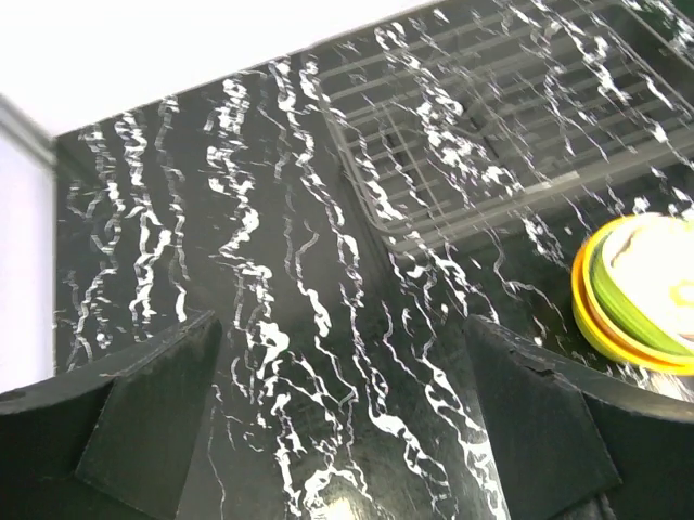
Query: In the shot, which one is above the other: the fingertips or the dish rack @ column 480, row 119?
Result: The dish rack @ column 480, row 119.
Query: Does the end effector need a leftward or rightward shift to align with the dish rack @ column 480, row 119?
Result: right
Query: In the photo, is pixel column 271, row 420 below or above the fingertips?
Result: Below.
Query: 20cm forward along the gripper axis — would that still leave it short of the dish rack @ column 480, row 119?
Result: Yep.
